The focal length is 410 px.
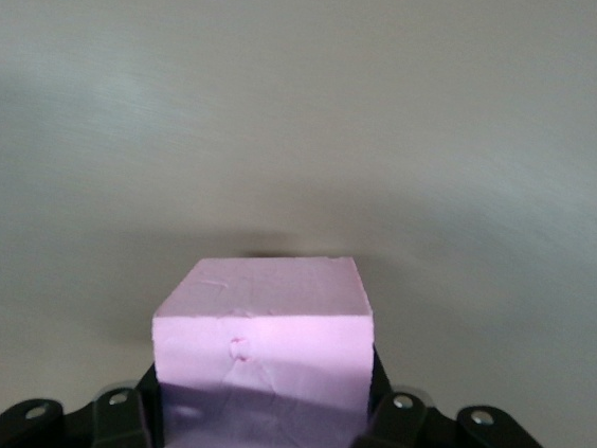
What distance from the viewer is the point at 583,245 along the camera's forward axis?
0.220 m

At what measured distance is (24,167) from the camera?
0.671 ft

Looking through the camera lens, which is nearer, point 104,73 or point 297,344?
point 297,344

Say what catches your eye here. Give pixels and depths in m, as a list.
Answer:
- pink block [261,318]: 0.115 m

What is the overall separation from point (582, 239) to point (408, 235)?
95 millimetres

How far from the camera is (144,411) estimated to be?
0.116 meters

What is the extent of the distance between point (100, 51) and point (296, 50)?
9.6 centimetres

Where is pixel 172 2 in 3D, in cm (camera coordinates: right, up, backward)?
(-6.1, 10.7, -19.4)

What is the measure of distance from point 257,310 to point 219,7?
152 millimetres

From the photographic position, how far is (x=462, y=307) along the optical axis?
22.3 centimetres

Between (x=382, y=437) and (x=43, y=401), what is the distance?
0.294 feet

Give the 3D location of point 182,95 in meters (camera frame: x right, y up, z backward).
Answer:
(-0.057, 0.063, -0.201)

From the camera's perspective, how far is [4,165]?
0.204 meters

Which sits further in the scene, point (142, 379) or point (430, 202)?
point (430, 202)

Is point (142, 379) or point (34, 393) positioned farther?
point (34, 393)

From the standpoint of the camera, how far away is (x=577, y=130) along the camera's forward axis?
0.688 feet

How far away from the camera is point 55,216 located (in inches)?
8.22

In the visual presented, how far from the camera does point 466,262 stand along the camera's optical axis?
219 mm
